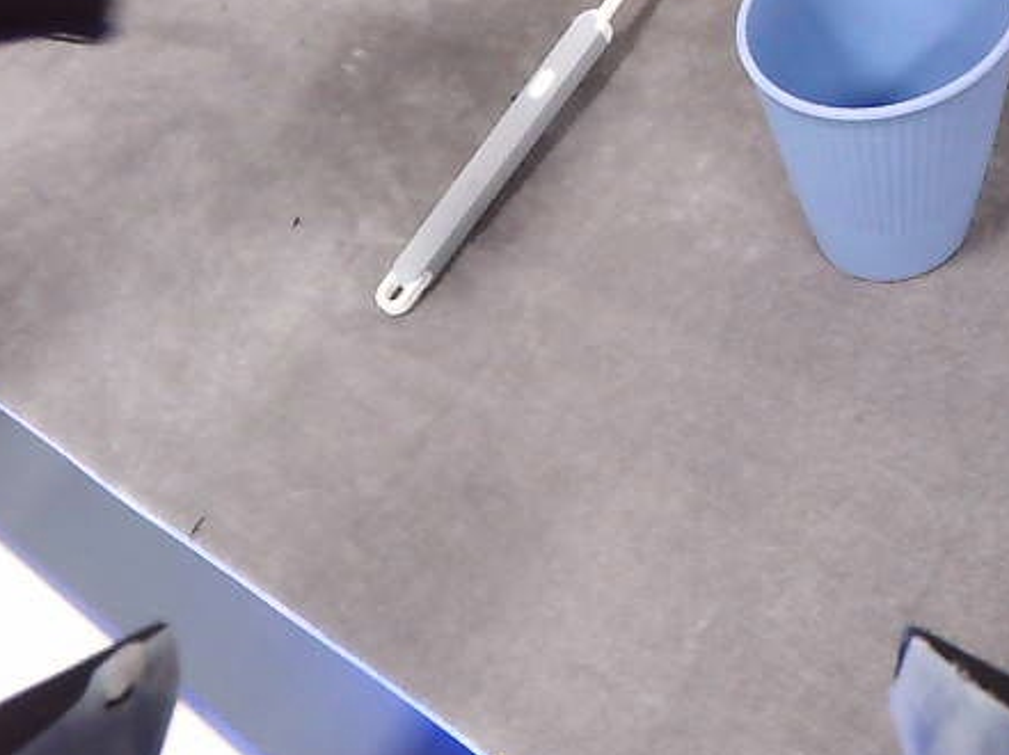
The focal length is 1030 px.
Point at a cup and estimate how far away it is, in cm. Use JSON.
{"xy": [882, 19], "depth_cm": 35.0}
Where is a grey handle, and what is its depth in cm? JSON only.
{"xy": [566, 65], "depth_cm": 45.9}
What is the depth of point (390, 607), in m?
0.402
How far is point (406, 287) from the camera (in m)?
0.456
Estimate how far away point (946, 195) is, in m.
0.337
